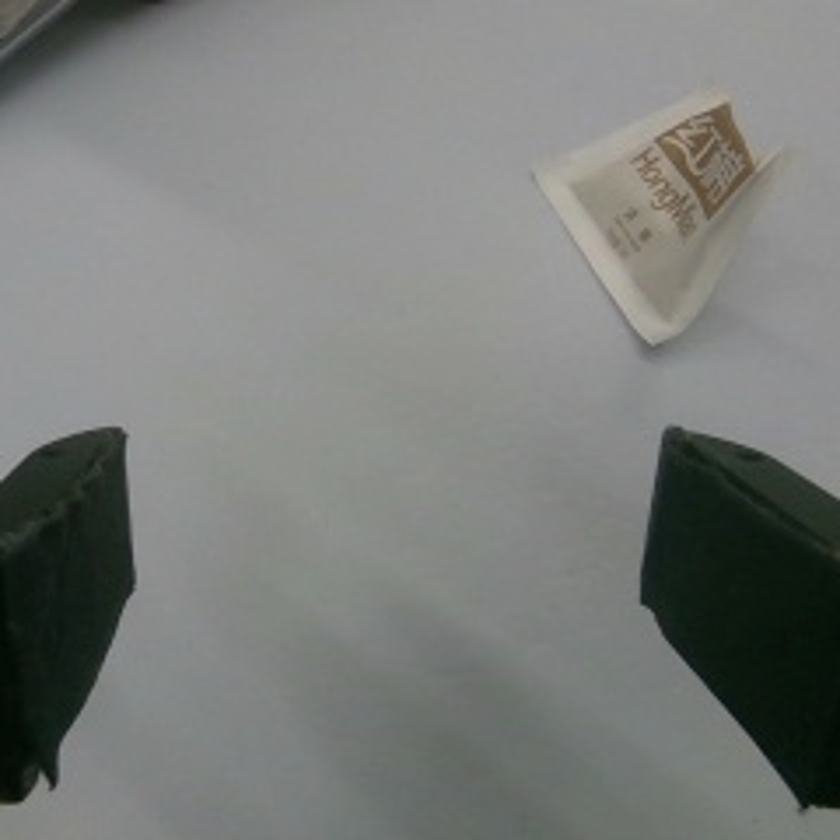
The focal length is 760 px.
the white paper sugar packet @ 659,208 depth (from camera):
18cm.
